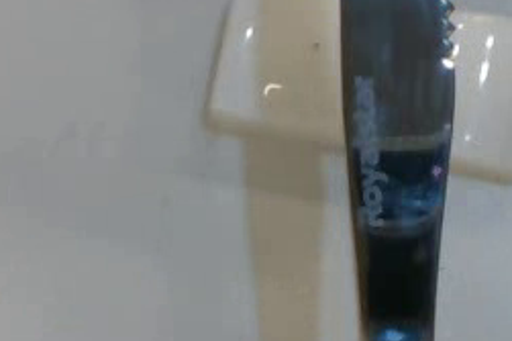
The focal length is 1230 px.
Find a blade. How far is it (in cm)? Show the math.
Location: (398, 54)
Opposite edges: (343, 75), (451, 75)
Span in the image = 451 − 343 = 108 px
True span ≈ 1.3 cm
Depth = focal length × true span / span in the image = 1230 × 1.3 / 108 = 14.8 cm
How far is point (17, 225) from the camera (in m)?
0.29
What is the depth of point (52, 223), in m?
0.29
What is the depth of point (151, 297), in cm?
28.4
